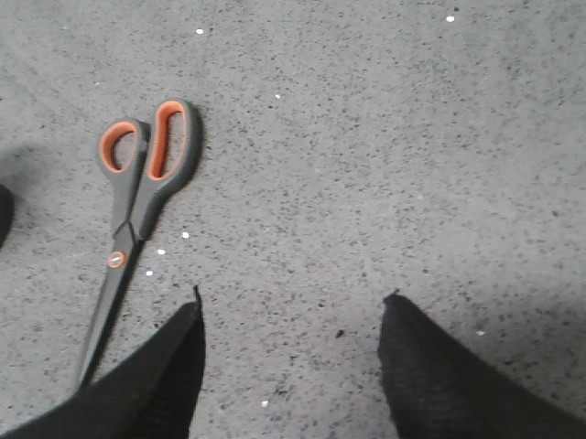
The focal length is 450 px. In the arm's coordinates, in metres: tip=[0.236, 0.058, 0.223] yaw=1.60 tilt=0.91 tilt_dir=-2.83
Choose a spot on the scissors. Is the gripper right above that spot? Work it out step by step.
Scissors: at (143, 185)
Going straight down, the gripper lands at: (381, 384)
Offset right in the picture ≈ -0.135 m
Offset up in the picture ≈ 0.129 m
Picture right, in the arm's axes = (cos(yaw), sin(yaw)) = (cos(1.60), sin(1.60)) = (-0.029, 1.000)
Picture up, in the arm's axes = (-sin(yaw), cos(yaw)) = (-1.000, -0.029)
Move = offset right · picture right + offset up · picture up = -0.135 · (-0.029, 1.000) + 0.129 · (-1.000, -0.029) = (-0.125, -0.139) m
New position = tip + move = (0.236, 0.058) + (-0.125, -0.139) = (0.111, -0.081) m
Length of the move = √((-0.125)² + (-0.139)²) = 0.187 m
Lined up (within 0.02 m)? 0.187 ≥ 0.02, so no
